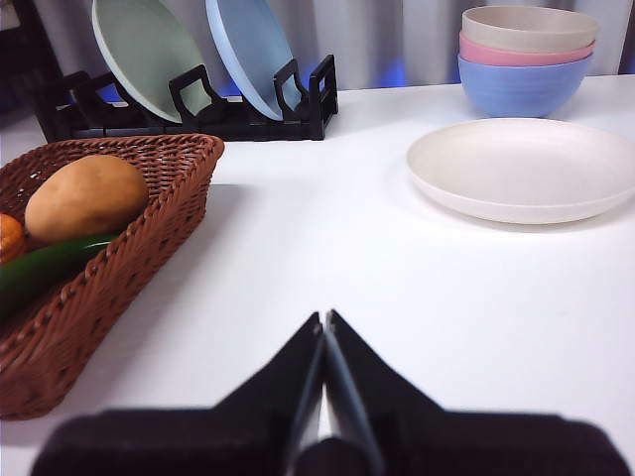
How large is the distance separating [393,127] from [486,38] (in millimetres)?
152

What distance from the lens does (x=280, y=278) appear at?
1.105 ft

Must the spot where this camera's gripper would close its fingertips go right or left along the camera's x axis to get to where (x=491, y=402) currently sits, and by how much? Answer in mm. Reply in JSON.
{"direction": "right", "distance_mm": 85}

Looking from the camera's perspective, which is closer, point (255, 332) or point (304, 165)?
point (255, 332)

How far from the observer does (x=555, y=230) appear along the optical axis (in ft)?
1.162

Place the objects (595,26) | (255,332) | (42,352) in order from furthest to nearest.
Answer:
(595,26), (255,332), (42,352)

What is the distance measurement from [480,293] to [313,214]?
174 mm

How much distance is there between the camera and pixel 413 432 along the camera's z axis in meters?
0.054

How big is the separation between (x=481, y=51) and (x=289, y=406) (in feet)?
1.700

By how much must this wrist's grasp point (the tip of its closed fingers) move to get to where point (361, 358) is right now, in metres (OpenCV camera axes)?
(0.007, -0.003, -0.025)

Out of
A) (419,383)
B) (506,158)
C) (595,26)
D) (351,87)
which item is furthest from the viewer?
(351,87)

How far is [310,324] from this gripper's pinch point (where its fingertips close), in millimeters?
10

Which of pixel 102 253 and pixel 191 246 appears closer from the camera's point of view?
pixel 102 253

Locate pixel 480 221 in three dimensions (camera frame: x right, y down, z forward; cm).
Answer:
(13.0, -1.3, 37.6)

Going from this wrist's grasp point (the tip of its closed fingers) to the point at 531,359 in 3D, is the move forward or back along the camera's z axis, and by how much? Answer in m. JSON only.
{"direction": "forward", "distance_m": 0.129}

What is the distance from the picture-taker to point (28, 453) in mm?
236

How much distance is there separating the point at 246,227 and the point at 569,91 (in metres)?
0.397

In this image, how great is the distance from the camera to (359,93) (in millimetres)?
747

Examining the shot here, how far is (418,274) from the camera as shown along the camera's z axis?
0.325 metres

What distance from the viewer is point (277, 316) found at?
0.301 m

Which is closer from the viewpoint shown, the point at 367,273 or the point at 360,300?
the point at 360,300

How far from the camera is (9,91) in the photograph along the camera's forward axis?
2.687 ft

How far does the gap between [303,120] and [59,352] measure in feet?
1.366

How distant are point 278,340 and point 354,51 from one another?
0.613 m

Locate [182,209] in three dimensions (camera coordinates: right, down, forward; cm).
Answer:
(-11.4, -2.2, 35.8)

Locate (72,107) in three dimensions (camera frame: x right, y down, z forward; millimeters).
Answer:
(-369, -189, 658)

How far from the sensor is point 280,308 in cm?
30.8
